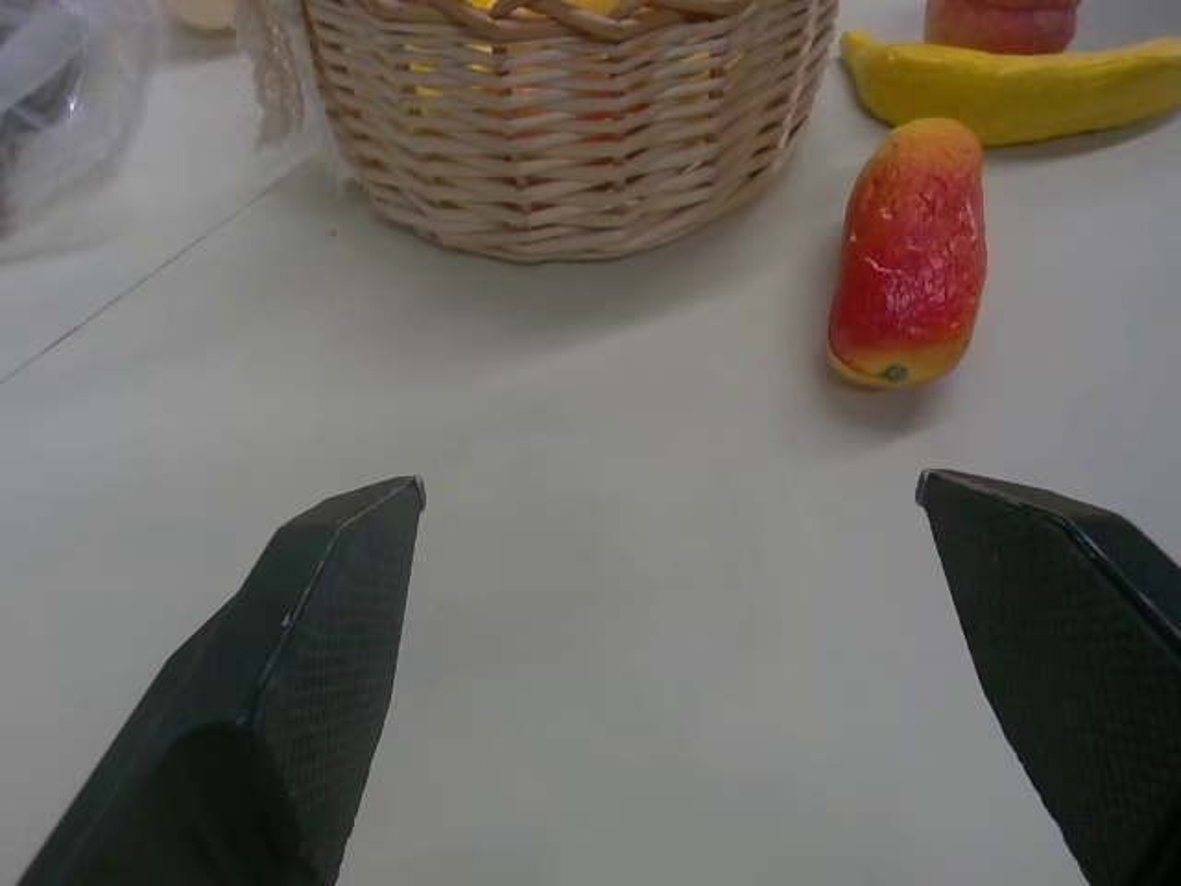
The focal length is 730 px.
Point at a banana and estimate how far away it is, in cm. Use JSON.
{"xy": [1015, 100], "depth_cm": 29.5}
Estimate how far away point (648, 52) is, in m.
0.216
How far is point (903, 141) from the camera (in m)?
0.251
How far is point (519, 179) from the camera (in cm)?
25.2
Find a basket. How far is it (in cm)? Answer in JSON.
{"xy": [519, 130], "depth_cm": 23.4}
